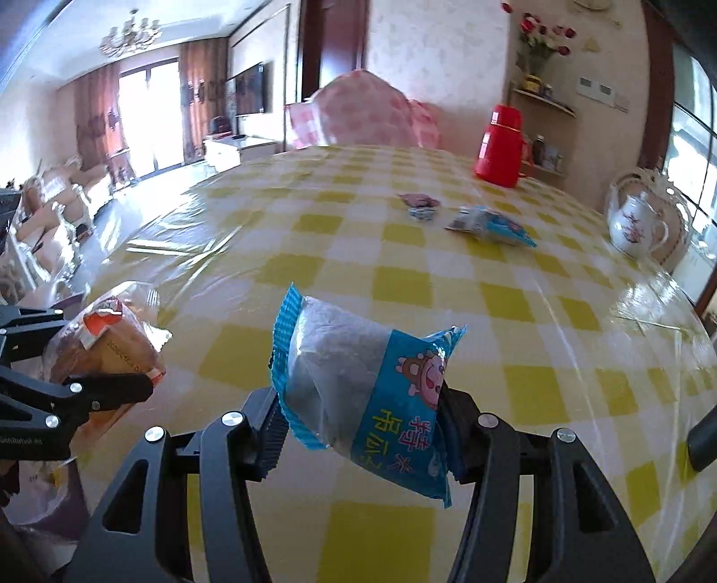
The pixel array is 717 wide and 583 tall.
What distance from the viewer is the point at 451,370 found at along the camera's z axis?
0.193m

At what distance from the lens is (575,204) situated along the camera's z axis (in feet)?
2.195

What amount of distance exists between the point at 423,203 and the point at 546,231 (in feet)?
0.873

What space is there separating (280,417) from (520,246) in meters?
0.404

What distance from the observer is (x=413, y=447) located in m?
0.075

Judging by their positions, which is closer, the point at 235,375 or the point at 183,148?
the point at 235,375

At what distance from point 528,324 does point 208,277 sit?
1.075ft

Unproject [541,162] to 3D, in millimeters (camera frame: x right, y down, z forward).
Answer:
(926, -697, 1058)

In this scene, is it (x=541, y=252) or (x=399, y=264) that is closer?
(x=399, y=264)

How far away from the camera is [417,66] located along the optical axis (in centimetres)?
113.3

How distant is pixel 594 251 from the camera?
40.2cm

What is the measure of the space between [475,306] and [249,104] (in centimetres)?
411.5

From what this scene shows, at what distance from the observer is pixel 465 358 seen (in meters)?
0.202

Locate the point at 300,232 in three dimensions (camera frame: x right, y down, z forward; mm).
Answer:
(-75, -85, 338)

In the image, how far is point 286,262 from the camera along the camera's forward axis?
28.5 centimetres

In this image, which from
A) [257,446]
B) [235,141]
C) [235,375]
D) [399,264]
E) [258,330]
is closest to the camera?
[257,446]

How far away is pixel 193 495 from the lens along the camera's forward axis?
10.4cm

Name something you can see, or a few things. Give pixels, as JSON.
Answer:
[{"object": "blue-and-clear snack packet", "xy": [359, 386]}, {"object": "bread loaf", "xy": [112, 345]}]
